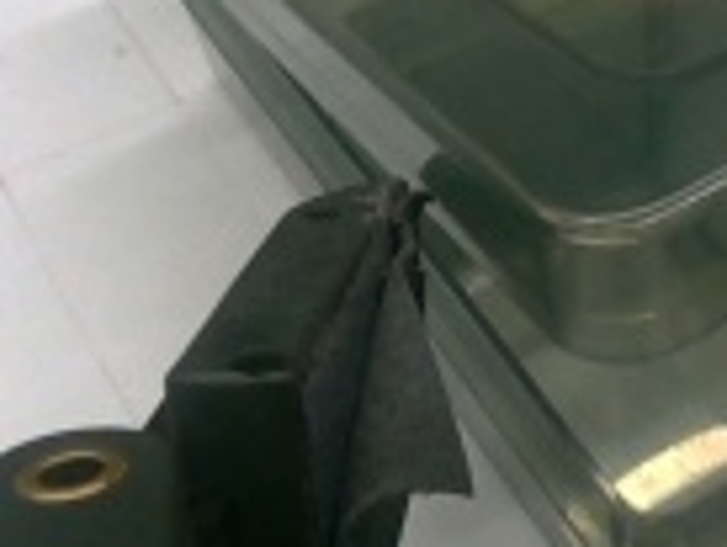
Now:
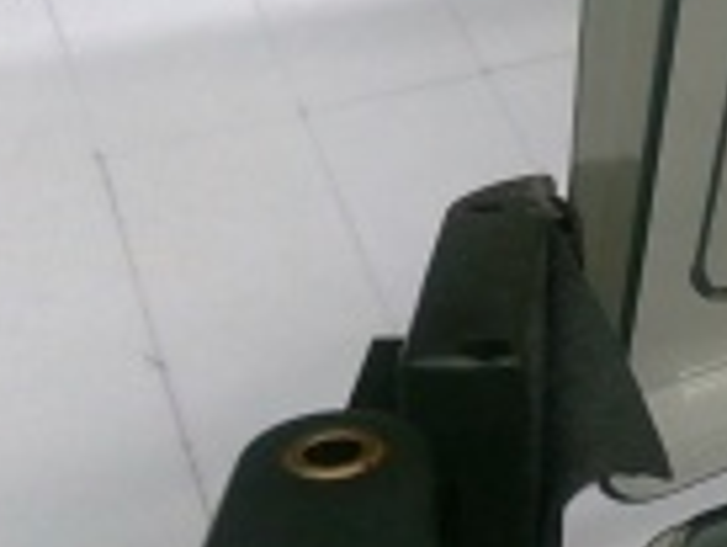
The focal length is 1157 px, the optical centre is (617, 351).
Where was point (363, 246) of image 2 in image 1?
out of view
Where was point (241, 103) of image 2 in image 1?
out of view
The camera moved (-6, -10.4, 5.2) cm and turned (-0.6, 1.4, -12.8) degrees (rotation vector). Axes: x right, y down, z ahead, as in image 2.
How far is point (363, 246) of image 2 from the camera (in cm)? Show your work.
In image 1: out of view, so can't triangulate
Depth by eye ≈ 16.9 cm
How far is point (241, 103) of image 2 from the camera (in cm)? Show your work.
In image 1: out of view, so can't triangulate
Depth by eye ≈ 18.0 cm
